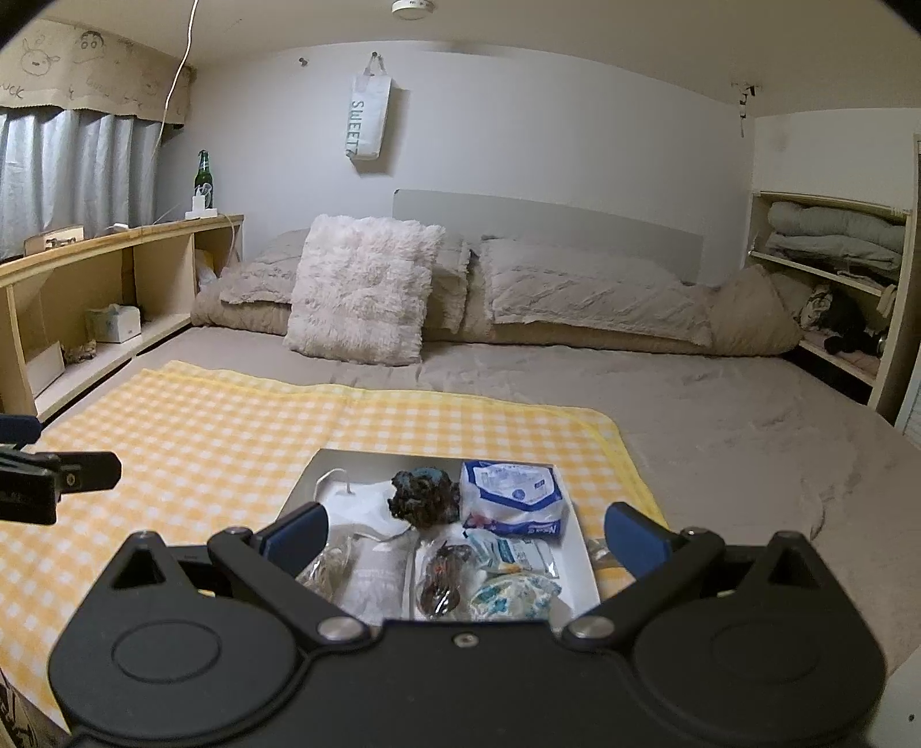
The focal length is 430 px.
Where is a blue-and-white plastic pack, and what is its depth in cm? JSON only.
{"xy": [503, 497], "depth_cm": 48.2}
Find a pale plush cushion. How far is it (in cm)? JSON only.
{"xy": [362, 286], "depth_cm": 95.0}
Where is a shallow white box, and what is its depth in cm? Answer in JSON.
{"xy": [366, 466], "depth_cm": 54.7}
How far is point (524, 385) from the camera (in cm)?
91.5
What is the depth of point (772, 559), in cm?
6.7
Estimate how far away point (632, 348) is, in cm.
116.4
